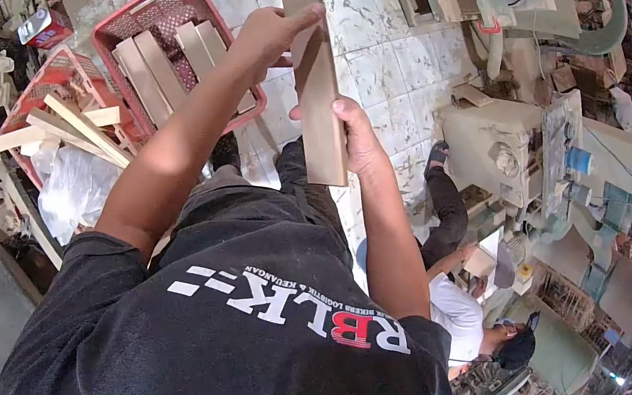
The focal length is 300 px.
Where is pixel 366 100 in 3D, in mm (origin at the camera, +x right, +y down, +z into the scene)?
(270, -500, 1459)

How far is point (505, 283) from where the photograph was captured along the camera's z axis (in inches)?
58.14

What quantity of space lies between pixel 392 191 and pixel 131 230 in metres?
0.346

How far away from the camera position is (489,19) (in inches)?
35.50

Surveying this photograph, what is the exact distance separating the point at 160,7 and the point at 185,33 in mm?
193

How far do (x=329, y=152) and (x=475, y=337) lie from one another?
109.0cm

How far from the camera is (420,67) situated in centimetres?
152.2

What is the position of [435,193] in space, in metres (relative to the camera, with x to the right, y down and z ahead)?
(0.664, -0.035, 1.551)

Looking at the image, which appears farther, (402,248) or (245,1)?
(245,1)

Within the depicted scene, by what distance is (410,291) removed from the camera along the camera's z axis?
0.407m

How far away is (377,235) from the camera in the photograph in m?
0.427

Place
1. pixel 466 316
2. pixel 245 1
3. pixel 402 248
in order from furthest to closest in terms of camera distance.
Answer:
pixel 245 1, pixel 466 316, pixel 402 248

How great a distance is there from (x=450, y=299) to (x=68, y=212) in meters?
1.275

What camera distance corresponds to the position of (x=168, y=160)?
0.957ft

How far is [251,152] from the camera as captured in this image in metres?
1.344

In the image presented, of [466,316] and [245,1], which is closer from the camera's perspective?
[466,316]

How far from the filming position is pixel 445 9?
110.5 centimetres

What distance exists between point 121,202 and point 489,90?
87.12 inches

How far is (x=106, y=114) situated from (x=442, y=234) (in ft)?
4.675

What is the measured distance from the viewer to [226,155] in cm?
131.2

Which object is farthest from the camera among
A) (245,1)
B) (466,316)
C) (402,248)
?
(245,1)

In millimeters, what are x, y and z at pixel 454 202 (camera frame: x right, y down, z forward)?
(728, 13, 1435)
